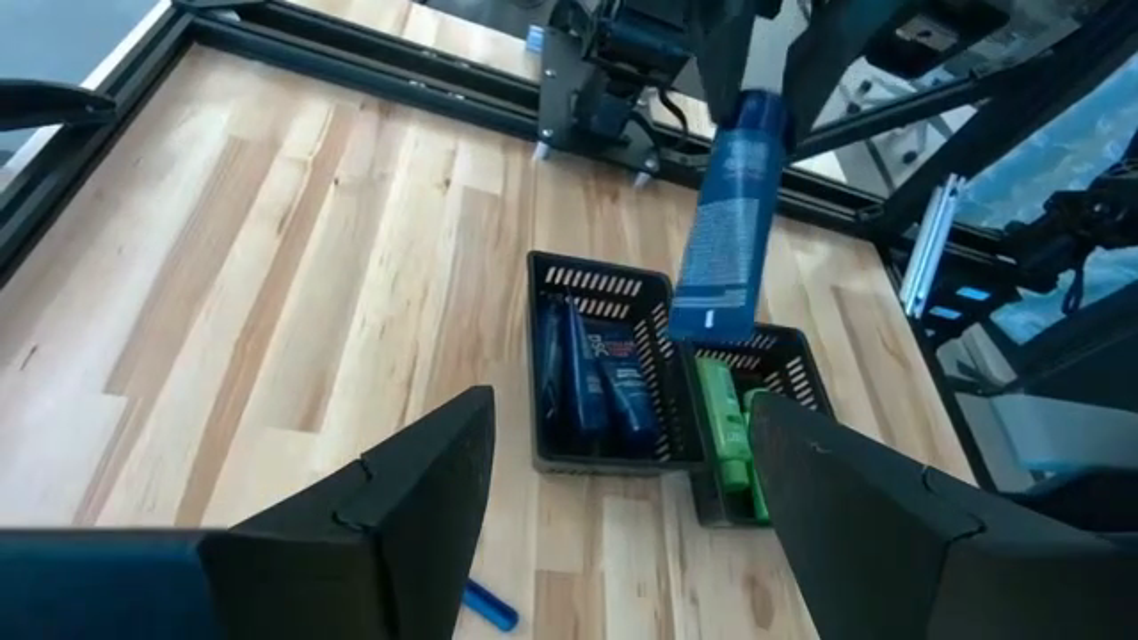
What is the true length of the dark blue tube @ (724,255), not its size in pixels? Roughly is fine. 10 centimetres
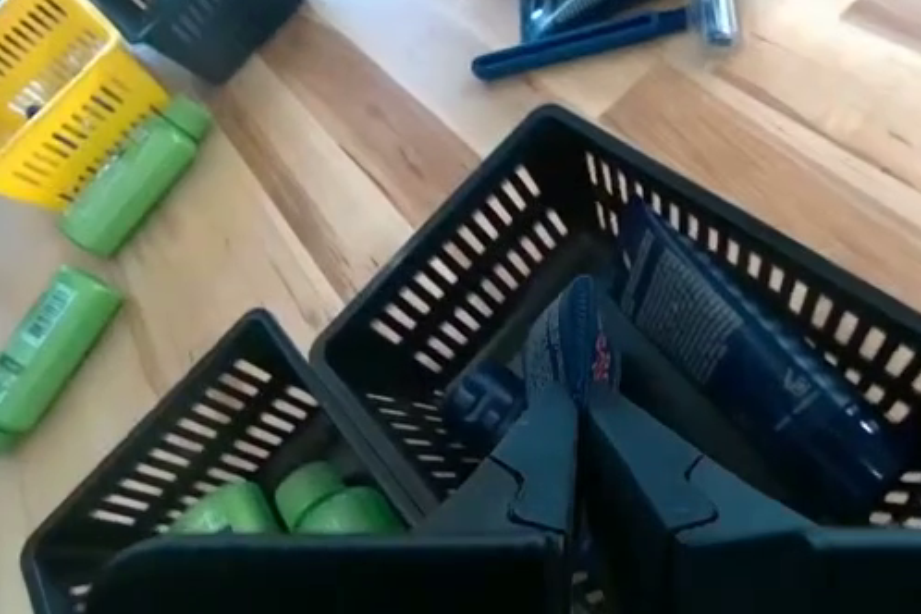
What is the true length of the bluish tube @ (742,354), not its size in pixels? Roughly is fine. 10 centimetres
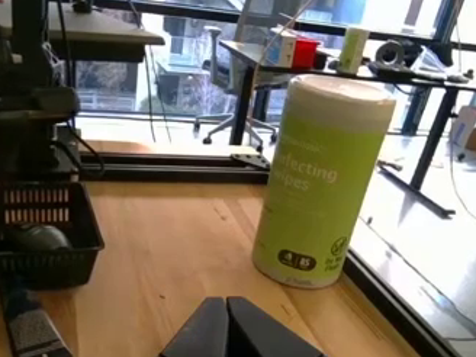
What is the true length of the pale green canister, not its size in pixels? Roughly is fine. 22 centimetres
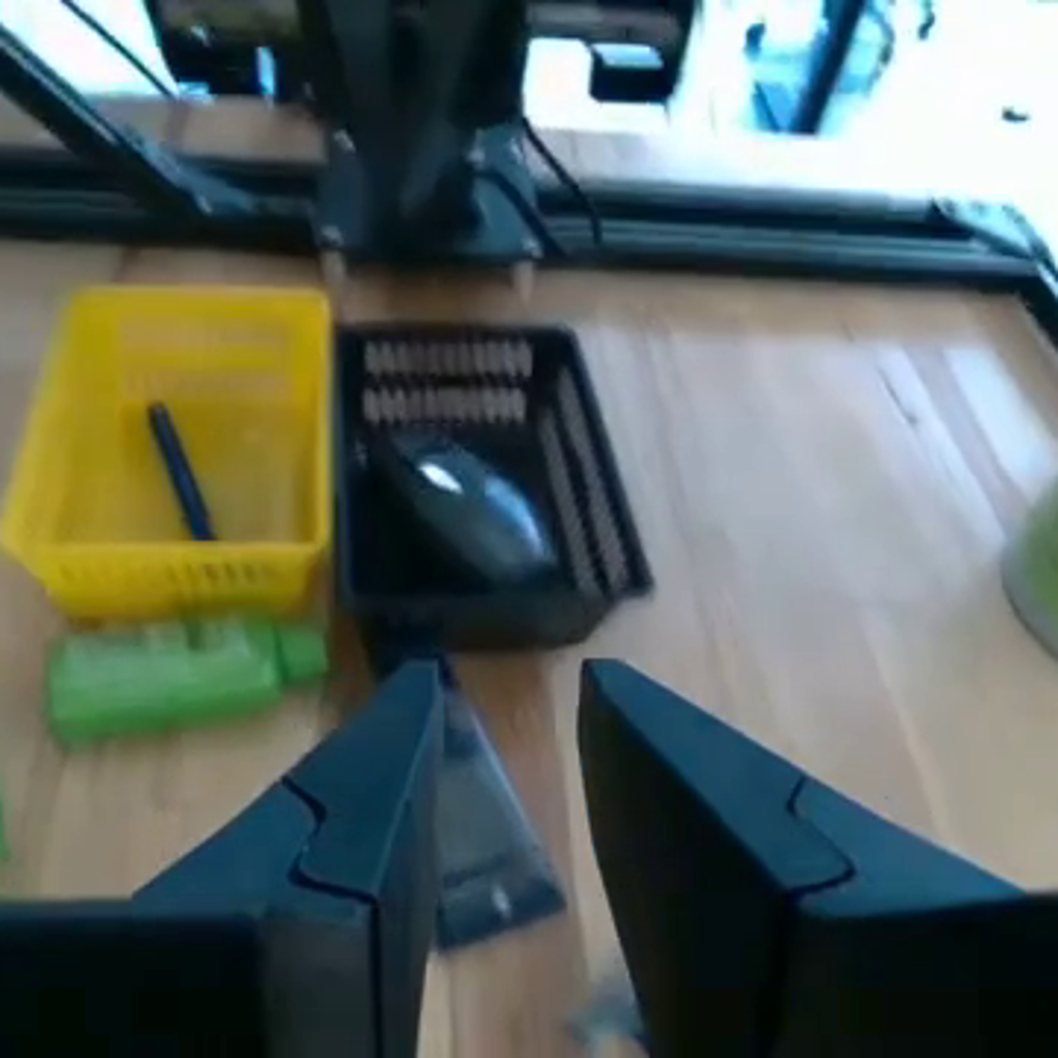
What is the true length of the green bottle @ (151,677), not its size in pixels? Roughly is fine. 10 centimetres
